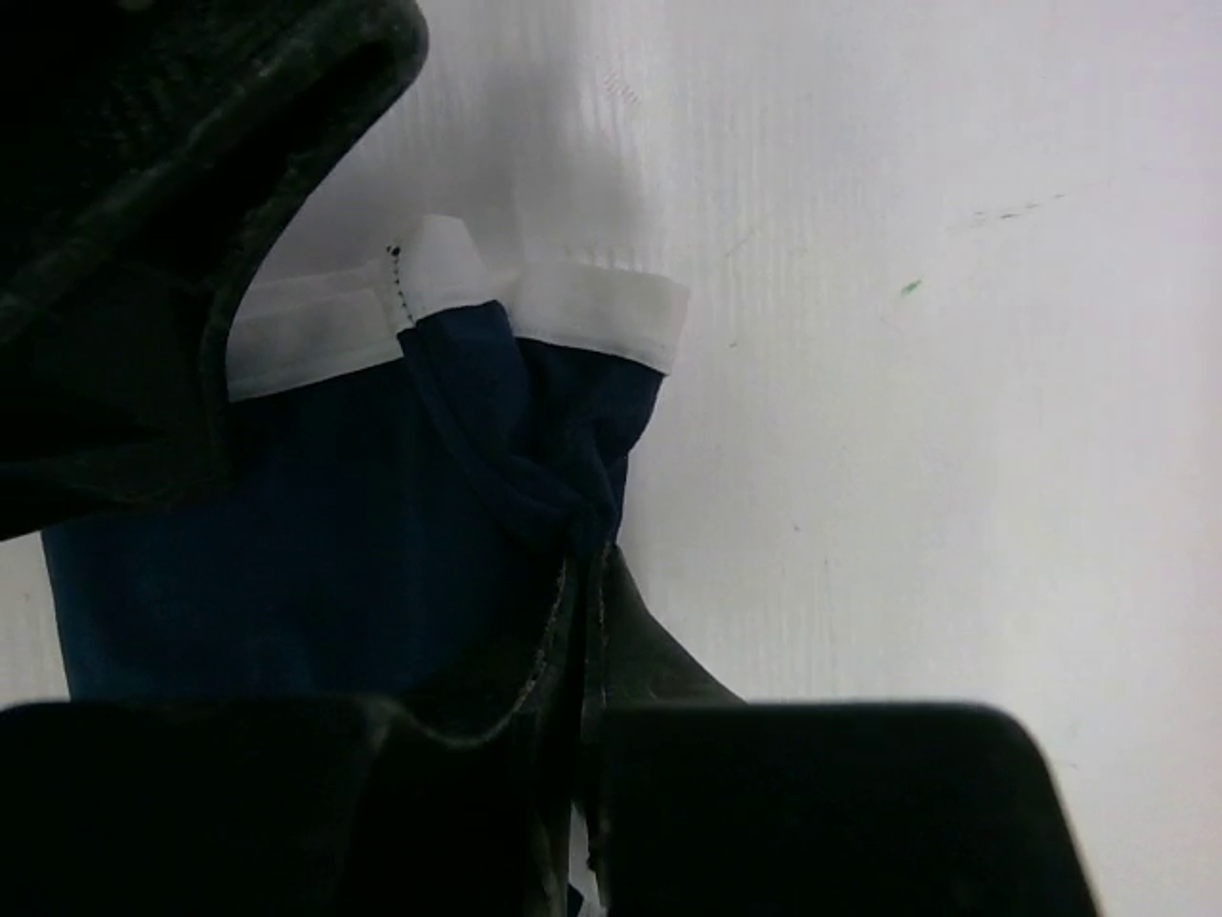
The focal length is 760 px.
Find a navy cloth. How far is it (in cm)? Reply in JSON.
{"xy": [405, 514], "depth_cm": 16.4}
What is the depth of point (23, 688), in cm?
16.7
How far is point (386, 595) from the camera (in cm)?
16.6
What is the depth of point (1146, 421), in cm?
18.6
